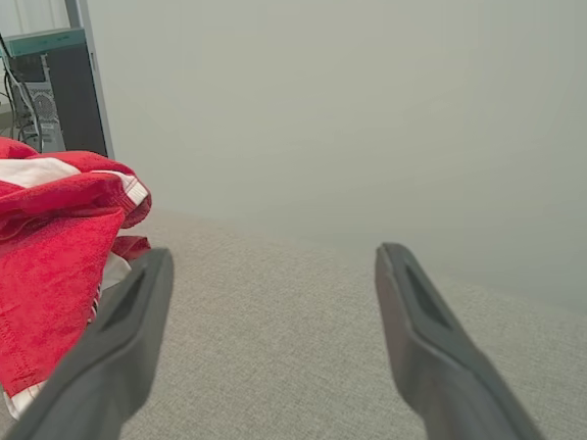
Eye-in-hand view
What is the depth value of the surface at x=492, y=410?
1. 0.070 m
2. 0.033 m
1. 0.070 m

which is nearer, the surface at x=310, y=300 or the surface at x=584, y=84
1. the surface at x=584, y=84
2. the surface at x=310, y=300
2. the surface at x=310, y=300

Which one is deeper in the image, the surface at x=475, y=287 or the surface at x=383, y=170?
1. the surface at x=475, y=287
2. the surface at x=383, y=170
2. the surface at x=383, y=170

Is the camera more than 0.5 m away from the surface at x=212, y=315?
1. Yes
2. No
2. No

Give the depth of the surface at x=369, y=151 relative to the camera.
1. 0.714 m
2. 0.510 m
1. 0.714 m

